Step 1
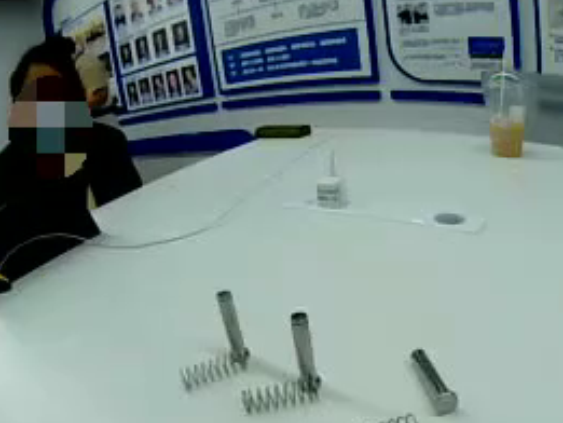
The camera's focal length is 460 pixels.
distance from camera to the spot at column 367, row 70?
Its depth is about 243 cm.
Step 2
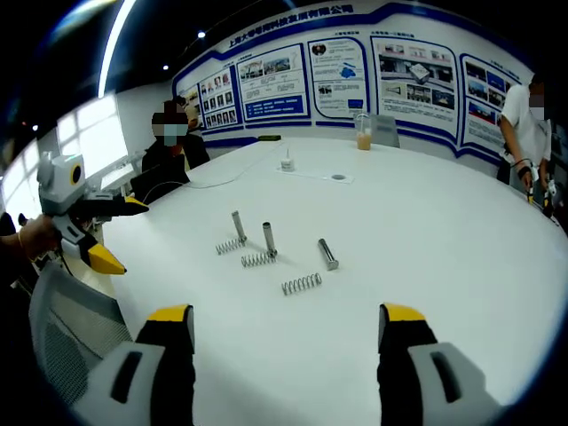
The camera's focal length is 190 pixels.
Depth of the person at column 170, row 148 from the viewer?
Estimated at 82 cm.
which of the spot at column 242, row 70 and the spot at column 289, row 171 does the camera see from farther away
The spot at column 242, row 70.
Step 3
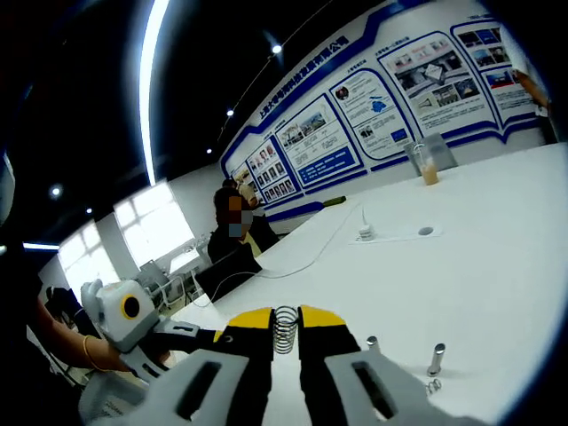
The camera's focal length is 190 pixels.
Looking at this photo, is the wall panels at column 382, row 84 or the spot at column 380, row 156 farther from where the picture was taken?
The spot at column 380, row 156, it's more distant.
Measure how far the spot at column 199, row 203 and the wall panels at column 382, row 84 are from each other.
Best guess: 464 cm.
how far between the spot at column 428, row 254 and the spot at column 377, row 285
Somewhere around 13 cm.
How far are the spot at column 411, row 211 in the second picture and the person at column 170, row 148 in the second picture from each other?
About 110 cm.
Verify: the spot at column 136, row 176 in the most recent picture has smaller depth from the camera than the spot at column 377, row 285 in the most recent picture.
no
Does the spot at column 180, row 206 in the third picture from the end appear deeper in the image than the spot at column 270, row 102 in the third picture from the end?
no
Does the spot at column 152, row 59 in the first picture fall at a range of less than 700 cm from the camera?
yes
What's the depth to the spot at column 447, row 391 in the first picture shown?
Looks like 26 cm.
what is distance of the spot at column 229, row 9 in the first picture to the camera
Maybe 282 cm.
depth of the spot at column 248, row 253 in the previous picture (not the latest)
Roughly 30 cm.
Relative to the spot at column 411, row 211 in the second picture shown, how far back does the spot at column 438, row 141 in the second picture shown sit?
Close to 105 cm.
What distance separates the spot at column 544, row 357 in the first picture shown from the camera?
Maybe 28 cm.
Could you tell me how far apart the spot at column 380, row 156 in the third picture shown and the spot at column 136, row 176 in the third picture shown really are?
About 491 cm apart.
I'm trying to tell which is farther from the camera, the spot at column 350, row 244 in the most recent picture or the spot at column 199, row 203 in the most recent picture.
I'd go with the spot at column 199, row 203 in the most recent picture.
